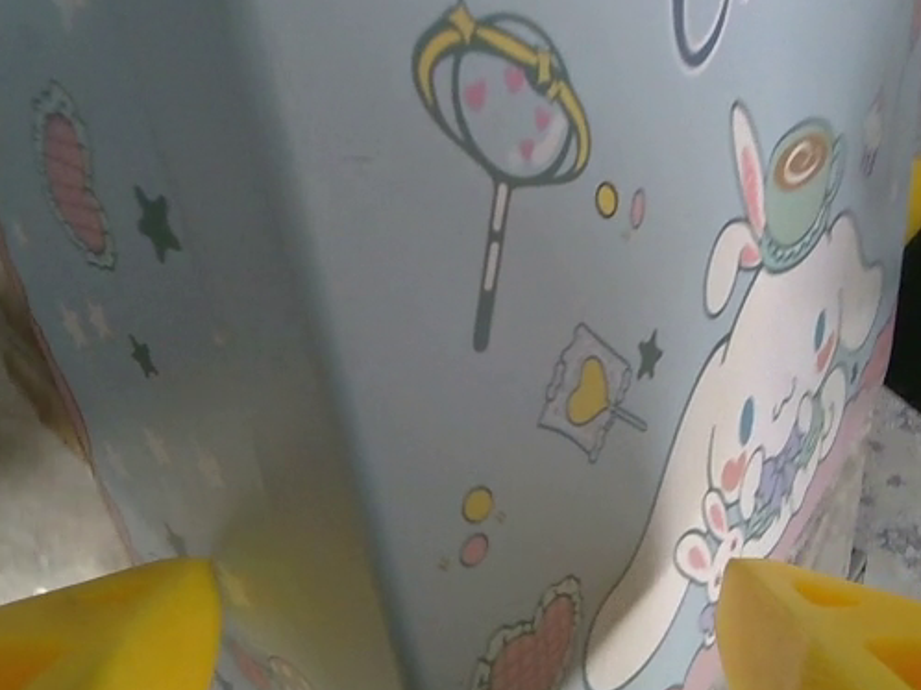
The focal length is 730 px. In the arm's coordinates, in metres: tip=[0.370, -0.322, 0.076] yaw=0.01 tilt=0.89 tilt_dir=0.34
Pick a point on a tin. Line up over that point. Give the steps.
Tin: at (411, 252)
Spot straight below the gripper: (466, 599)
Offset right in the image ~ -0.024 m
Offset up in the image ~ 0.047 m
Image right, in the arm's axes = (cos(yaw), sin(yaw)) = (cos(0.01), sin(0.01)) = (1.000, 0.010)
Image up, in the arm's axes = (-sin(yaw), cos(yaw)) = (-0.010, 1.000)
Move = offset right * image right + offset up * image up = -0.024 * (1.000, 0.010) + 0.047 * (-0.010, 1.000) = (-0.024, 0.047) m
New position = tip + move = (0.370, -0.322) + (-0.024, 0.047) = (0.346, -0.275) m
Distance to move = sqrt((-0.024)**2 + 0.047**2) = 0.053 m
Already lined up (within 0.02 m)? 0.053 >= 0.02, so no
